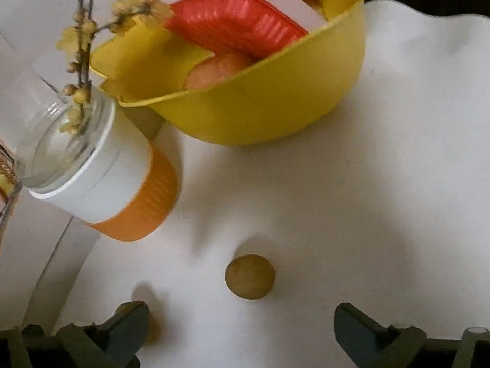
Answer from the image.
Prompt: What is the camera-frame offset (left/right, up/down, forward/back) of the yellow bowl at [290, 89] relative to the smaller round yellow-brown fruit at [249, 277]?
Response: right by 2.2 centimetres, up by 10.4 centimetres and back by 1.5 centimetres

Prompt: In the robot's view, is the smaller round yellow-brown fruit at [249, 277] wider than 5.4 centimetres?
Response: no

